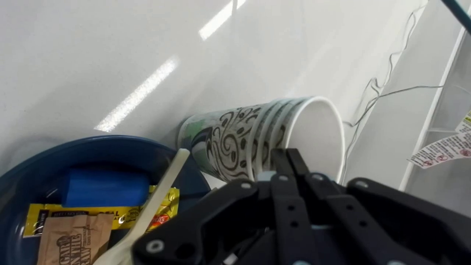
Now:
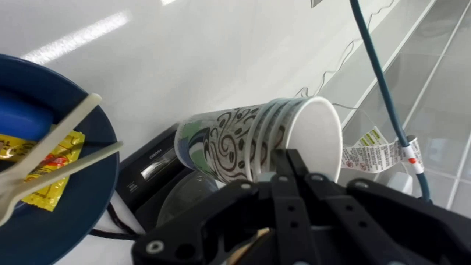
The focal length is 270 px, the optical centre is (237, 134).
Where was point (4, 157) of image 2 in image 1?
[117, 227]
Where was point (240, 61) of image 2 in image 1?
[300, 72]
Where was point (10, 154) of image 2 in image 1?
[121, 222]
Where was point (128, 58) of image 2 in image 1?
[198, 103]
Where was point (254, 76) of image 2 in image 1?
[318, 83]
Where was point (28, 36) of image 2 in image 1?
[113, 110]
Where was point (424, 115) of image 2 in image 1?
out of view
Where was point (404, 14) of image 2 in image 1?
out of view
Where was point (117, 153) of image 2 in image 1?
hidden
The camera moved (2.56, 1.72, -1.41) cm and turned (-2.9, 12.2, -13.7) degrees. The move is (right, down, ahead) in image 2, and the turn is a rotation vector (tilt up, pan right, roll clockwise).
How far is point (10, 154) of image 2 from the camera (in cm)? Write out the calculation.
Match in image 1: (121, 222)
Lens distortion: small
With the camera's turn undone = (121, 222) rotated by (2.9, -12.2, 13.7) degrees = (28, 177)
Disparity in y = 177 - 154 = 23 px
Pixels from centre = 177 - 134 = 43 px
Depth = (focal length * move down - pixels from centre * move ahead) / disparity = (270 * 1.72 - 43 * (-1.41)) / 23 = (464.4 - (-60.63)) / 23 = 525.03 / 23 = 22.8 cm
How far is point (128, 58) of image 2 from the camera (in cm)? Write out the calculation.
Match in image 1: (198, 103)
Lens distortion: small
With the camera's turn undone = (198, 103) rotated by (2.9, -12.2, 13.7) degrees = (147, 71)
Disparity in x = 147 - 128 = 19 px
Pixels from centre = 147 - 237 = -90 px
Depth = (focal length * move right - pixels from centre * move ahead) / disparity = (270 * 2.56 - (-90) * (-1.41)) / 19 = (691.2 - 126.9) / 19 = 564.3 / 19 = 29.7 cm
